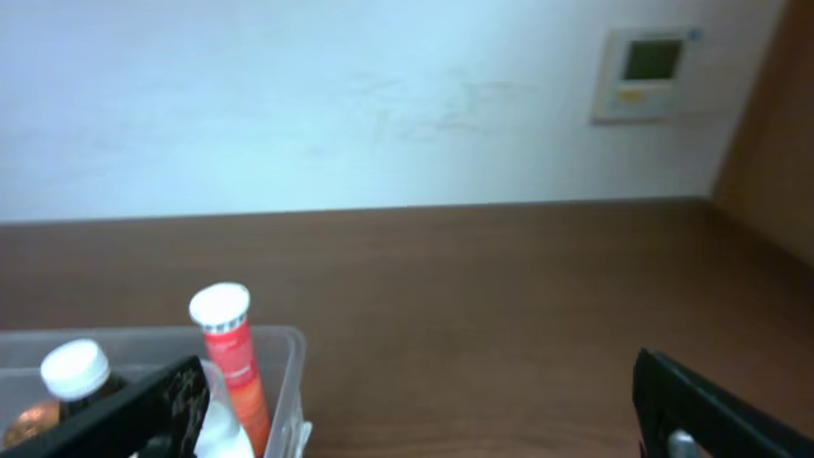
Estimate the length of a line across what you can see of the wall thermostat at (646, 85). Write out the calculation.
Physical size ≈ 12.6 cm
Edges: (646, 29), (646, 118)
Size in the image = 118 − 29 = 89 px
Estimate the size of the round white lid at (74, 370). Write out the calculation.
Physical size ≈ 3.4 cm
Edges: (62, 345), (87, 395)
Size in the image = √((87 − 62)² + (395 − 345)²) = 56 px
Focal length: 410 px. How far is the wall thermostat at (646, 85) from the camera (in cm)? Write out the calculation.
Depth = focal length × physical size / size in the image = 410 × 12.6 / 89 = 58.0 cm
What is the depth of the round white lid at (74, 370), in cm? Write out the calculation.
Depth = focal length × physical size / size in the image = 410 × 3.4 / 56 = 24.9 cm
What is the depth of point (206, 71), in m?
0.55
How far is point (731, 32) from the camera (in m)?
0.56
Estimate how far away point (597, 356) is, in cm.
39.4
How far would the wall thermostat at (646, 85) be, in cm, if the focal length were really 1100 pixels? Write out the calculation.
Depth = focal length × physical size / size in the image = 1100 × 12.6 / 89 = 155.7 cm
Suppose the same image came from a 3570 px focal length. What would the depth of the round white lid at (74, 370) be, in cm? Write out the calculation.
Depth = focal length × physical size / size in the image = 3570 × 3.4 / 56 = 216.8 cm
